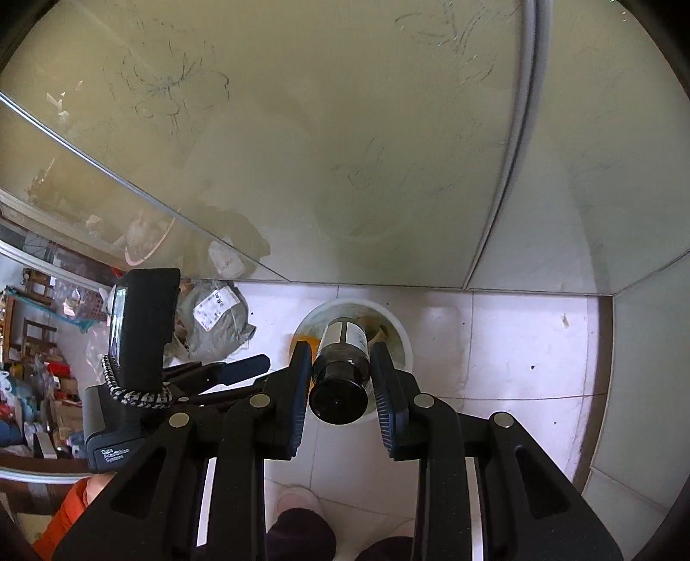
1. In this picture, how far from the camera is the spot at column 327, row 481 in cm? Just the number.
46.2
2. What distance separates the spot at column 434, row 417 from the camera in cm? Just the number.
6.7
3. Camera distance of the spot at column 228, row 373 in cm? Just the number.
21.0
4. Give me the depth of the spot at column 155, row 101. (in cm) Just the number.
9.9
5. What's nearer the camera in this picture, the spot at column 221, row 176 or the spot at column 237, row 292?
spot at column 221, row 176
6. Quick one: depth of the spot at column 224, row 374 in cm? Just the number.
20.7
